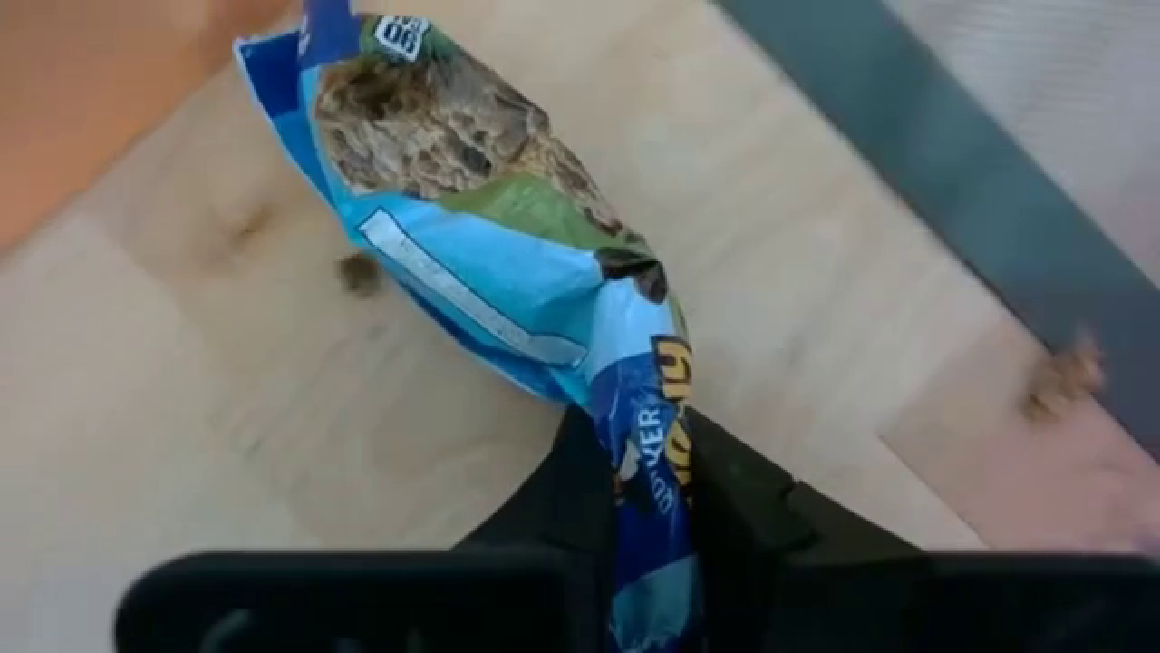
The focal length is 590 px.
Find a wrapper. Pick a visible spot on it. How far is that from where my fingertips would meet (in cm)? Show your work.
Where the fingertips would meet: at (639, 430), depth: about 10.9 cm
Wrapper: at (437, 164), depth: about 9.5 cm
Forward = object depth - fingertip depth = 9.5 - 10.9 = -1.4 cm
Right of the fingertips: about -3.4 cm
Down from the fingertips: about -4.5 cm
Straight-line distance = sqrt(forward^2 + right^2 + down^2) = sqrt((-1.4)^2 + (-3.4)^2 + (-4.5)^2) = 5.8 cm
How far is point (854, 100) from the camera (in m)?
0.118
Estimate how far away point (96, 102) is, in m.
0.109
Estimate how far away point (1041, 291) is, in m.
0.118
